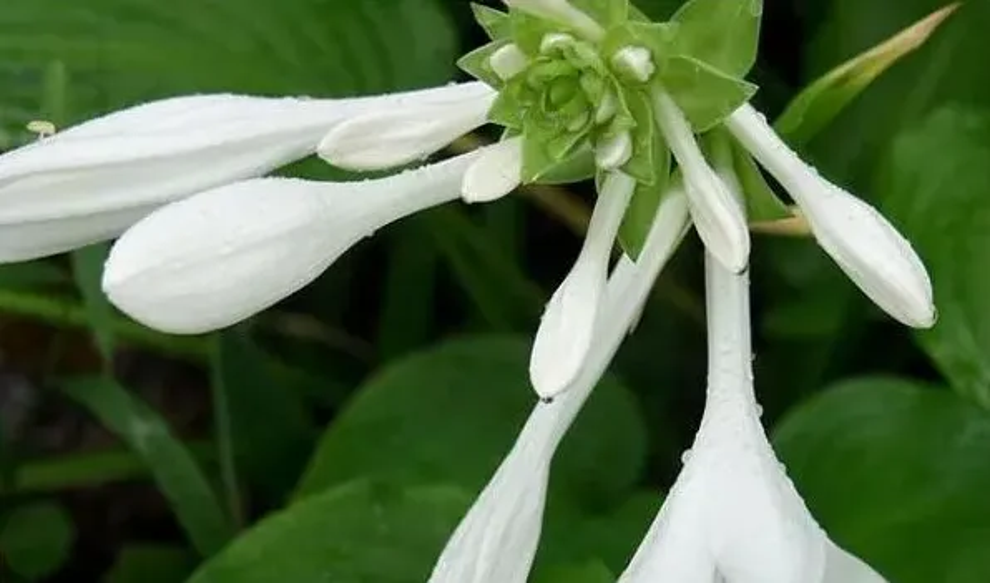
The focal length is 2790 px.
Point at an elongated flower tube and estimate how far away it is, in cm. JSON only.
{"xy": [256, 243], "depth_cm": 54.4}
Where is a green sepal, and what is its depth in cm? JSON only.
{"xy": [646, 201], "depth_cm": 58.1}
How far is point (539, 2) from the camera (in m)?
0.566
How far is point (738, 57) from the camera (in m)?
0.576
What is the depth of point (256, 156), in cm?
57.6
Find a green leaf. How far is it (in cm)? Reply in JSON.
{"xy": [472, 424], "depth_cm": 79.5}
